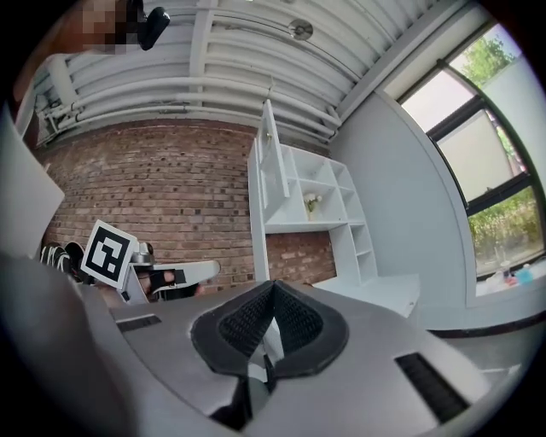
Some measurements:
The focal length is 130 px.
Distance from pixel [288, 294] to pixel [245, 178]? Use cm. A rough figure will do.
109 cm.
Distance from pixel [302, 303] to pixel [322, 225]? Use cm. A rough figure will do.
91 cm.
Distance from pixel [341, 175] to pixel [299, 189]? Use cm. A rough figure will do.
76 cm.
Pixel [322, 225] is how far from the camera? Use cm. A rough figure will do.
92 cm.
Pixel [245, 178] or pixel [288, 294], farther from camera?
Pixel [245, 178].
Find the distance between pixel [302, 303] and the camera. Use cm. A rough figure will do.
7 cm.
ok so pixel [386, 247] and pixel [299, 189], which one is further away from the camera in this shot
Pixel [386, 247].
